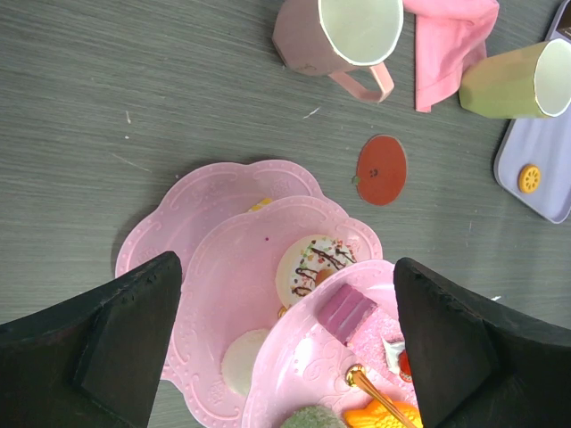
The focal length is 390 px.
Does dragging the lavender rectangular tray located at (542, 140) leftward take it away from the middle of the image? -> no
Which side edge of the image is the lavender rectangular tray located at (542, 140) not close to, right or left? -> left
